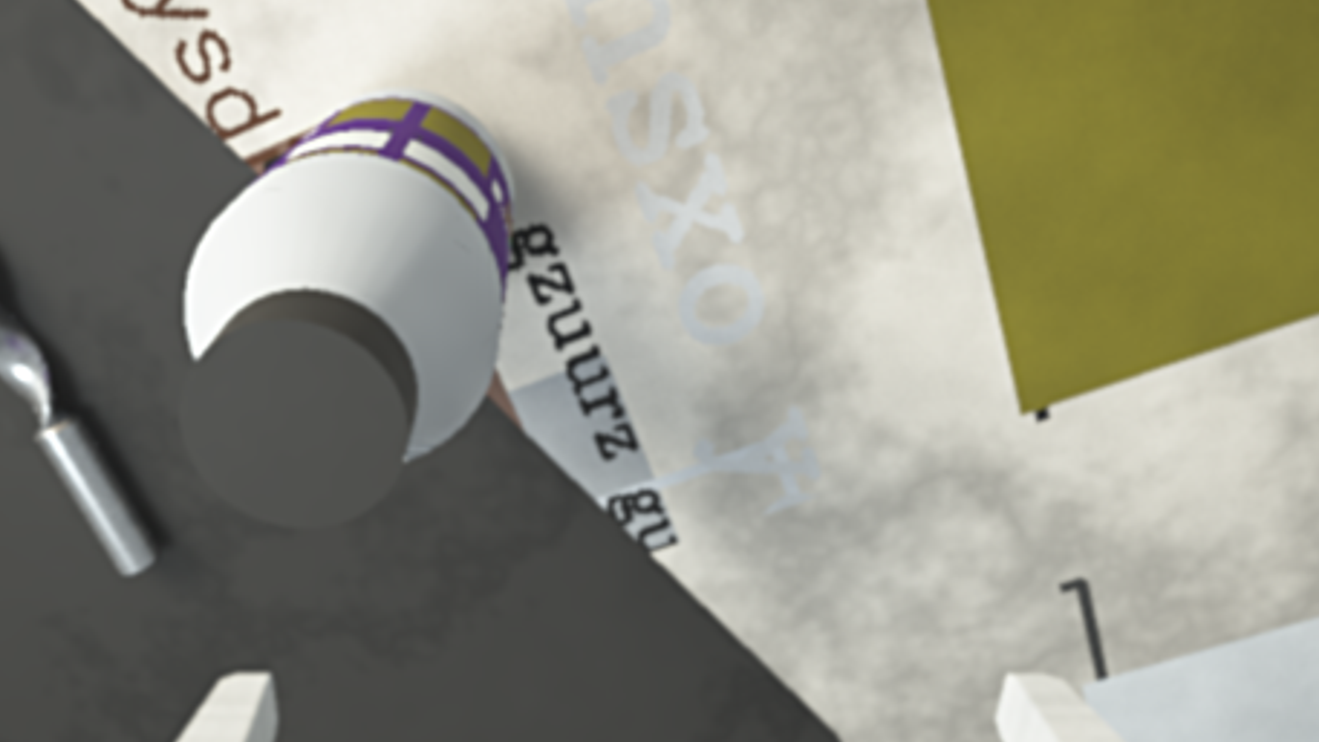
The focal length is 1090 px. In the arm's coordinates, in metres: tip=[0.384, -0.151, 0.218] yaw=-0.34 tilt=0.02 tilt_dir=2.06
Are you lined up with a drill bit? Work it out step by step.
Drill bit: pixel (33, 382)
Where the gripper would land: (581, 229)
Offset right in the picture ≈ -0.135 m
Offset up in the picture ≈ -0.035 m
Picture right, in the arm's axes = (cos(yaw), sin(yaw)) = (cos(-0.34), sin(-0.34)) = (0.943, -0.333)
Picture up, in the arm's axes = (-sin(yaw), cos(yaw)) = (0.333, 0.943)
Move = offset right × picture right + offset up × picture up = -0.135 × (0.943, -0.333) + (-0.035) × (0.333, 0.943) = (-0.139, 0.012) m
Goal = tip + move = (0.384, -0.151) + (-0.139, 0.012) = (0.245, -0.139) m
Length of the move = √((-0.139)² + 0.012²) = 0.140 m
Lined up (within 0.02 m)? 0.140 ≥ 0.02, so no
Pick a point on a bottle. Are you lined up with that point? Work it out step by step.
Bottle: pixel (347, 310)
Where the gripper would land: (581, 229)
Offset right in the picture ≈ -0.035 m
Offset up in the picture ≈ 0.020 m (measured parallel to the ground, though from here the point appears below the landing spot)
Picture right, in the arm's axes = (cos(yaw), sin(yaw)) = (cos(-0.34), sin(-0.34)) = (0.943, -0.333)
Picture up, in the arm's axes = (-sin(yaw), cos(yaw)) = (0.333, 0.943)
Move = offset right × picture right + offset up × picture up = -0.035 × (0.943, -0.333) + 0.020 × (0.333, 0.943) = (-0.026, 0.031) m
Goal = tip + move = (0.384, -0.151) + (-0.026, 0.031) = (0.358, -0.120) m
Length of the move = √((-0.026)² + 0.031²) = 0.040 m
Lined up (within 0.02 m)? 0.040 ≥ 0.02, so no
